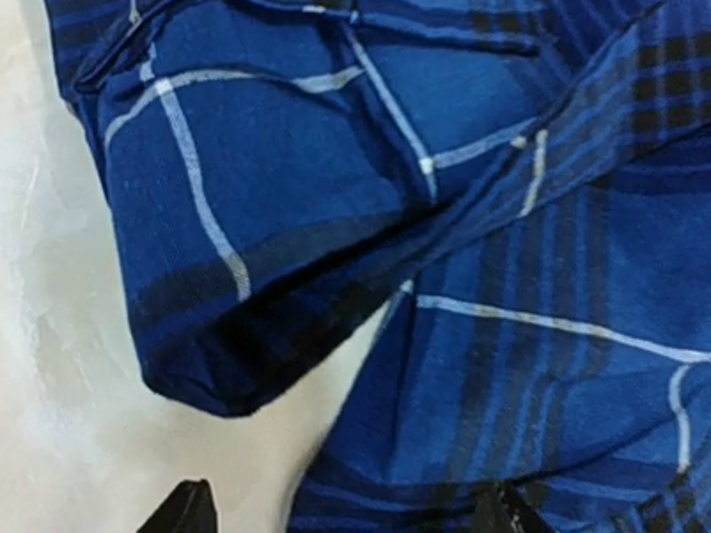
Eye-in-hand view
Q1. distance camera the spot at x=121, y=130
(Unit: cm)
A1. Approximately 10.5 centimetres.

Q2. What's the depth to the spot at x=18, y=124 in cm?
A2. Somewhere near 13.6 centimetres.

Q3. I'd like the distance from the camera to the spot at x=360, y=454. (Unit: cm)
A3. Roughly 13.1 centimetres.

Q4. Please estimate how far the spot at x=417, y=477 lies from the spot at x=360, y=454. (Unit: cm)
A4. That's roughly 1.4 centimetres.

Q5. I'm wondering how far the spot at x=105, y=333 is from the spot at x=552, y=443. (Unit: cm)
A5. Best guess: 10.9 centimetres.

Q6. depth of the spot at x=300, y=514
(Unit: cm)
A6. Depth: 13.4 centimetres.

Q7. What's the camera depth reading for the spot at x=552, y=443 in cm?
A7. It's 13.5 centimetres away.

